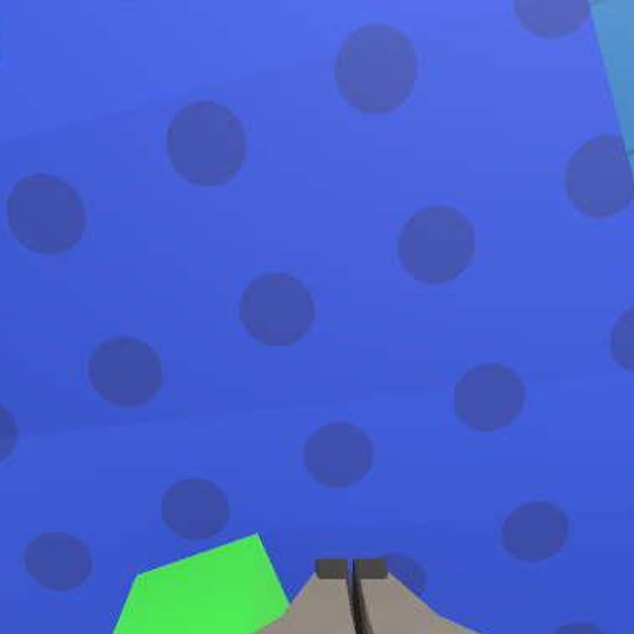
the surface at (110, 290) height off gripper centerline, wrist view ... Up: 0.058m.
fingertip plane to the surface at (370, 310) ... 0.043m.
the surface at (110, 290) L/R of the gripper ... Left.
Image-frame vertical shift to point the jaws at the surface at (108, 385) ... Up.
